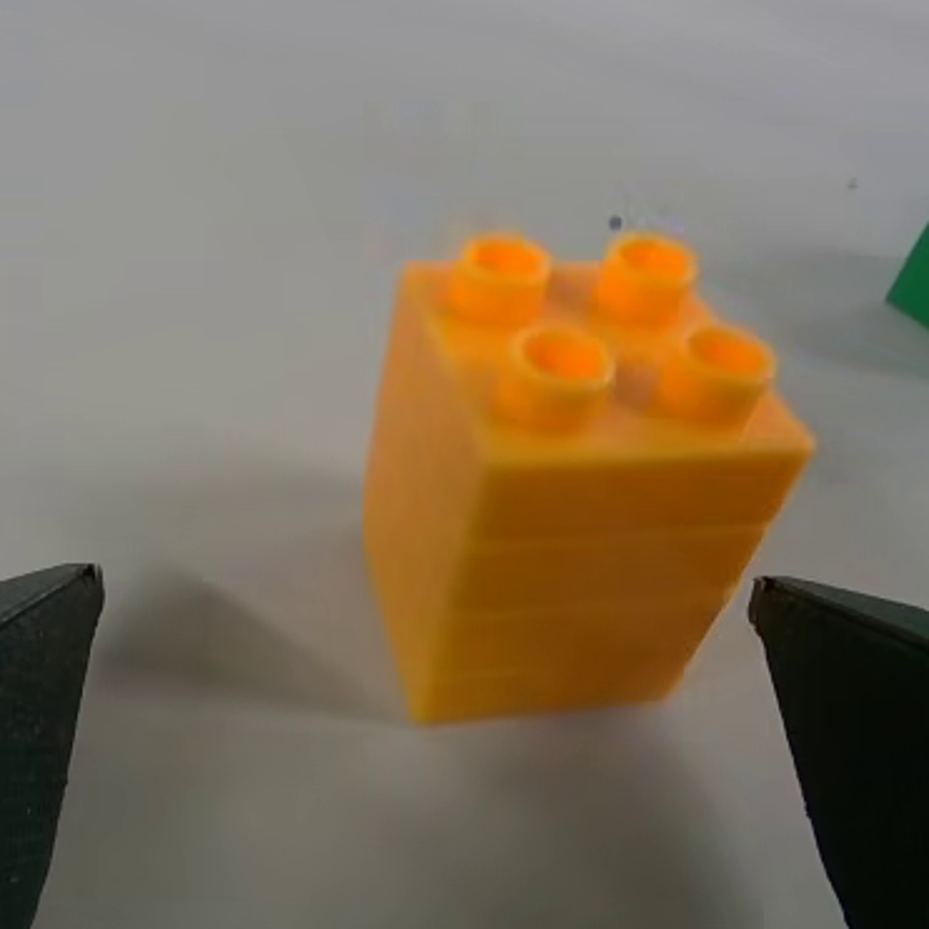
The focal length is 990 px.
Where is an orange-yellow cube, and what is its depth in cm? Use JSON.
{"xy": [589, 454], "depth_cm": 8.8}
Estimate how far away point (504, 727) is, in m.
0.111
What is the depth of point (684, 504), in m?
0.093
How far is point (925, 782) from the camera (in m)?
0.073
